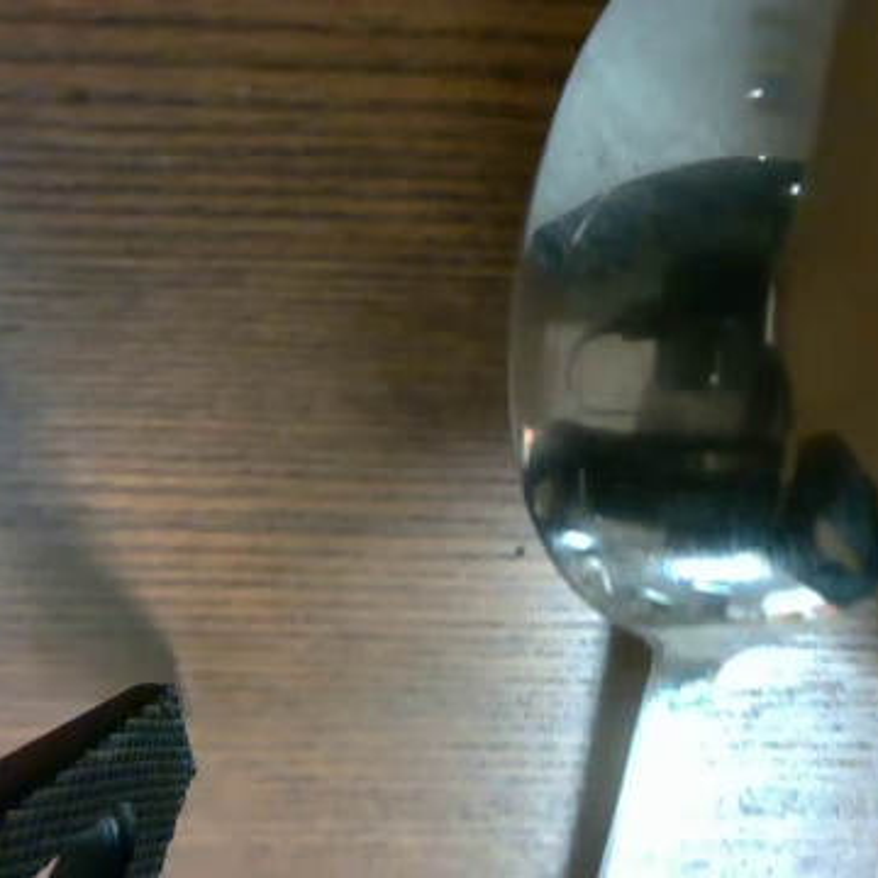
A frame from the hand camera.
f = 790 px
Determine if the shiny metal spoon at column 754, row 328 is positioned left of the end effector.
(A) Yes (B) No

(B) No

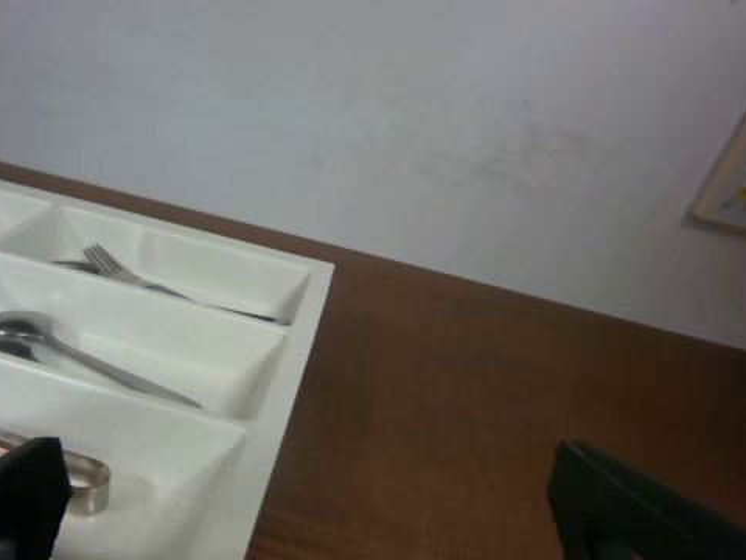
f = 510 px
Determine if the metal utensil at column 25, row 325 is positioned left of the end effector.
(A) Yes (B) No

(A) Yes

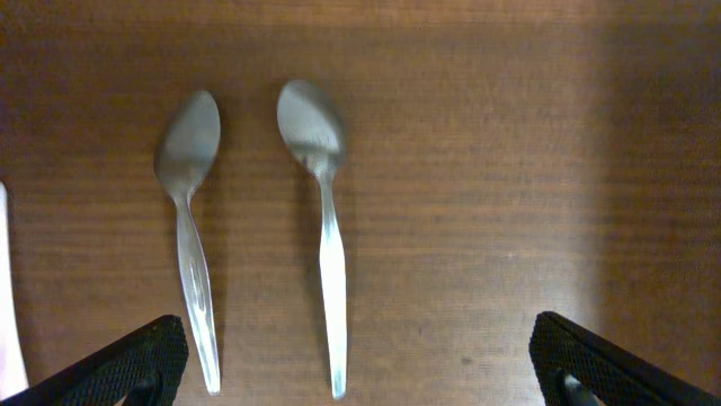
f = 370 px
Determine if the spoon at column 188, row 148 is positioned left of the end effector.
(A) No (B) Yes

(B) Yes

